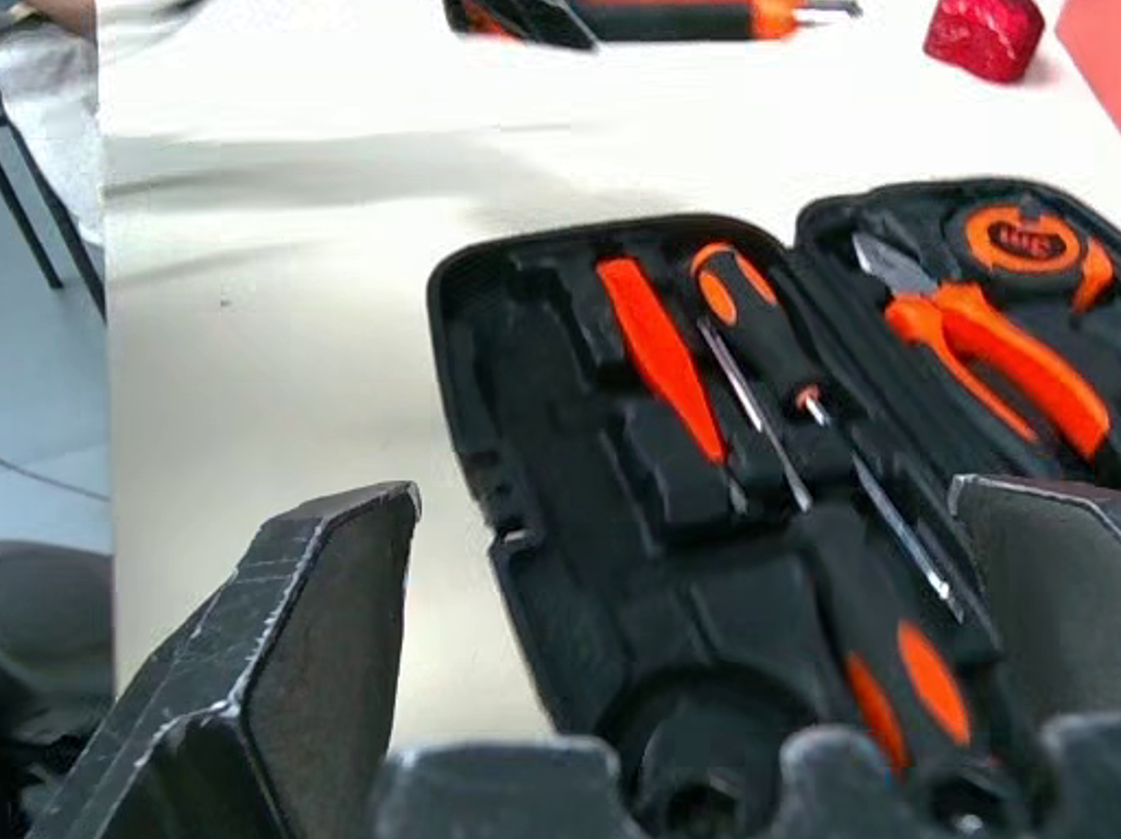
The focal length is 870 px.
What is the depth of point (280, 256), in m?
0.350
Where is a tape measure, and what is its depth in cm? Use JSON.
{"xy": [1021, 247], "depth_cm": 33.9}
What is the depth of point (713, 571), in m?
0.246
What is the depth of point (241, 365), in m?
0.304
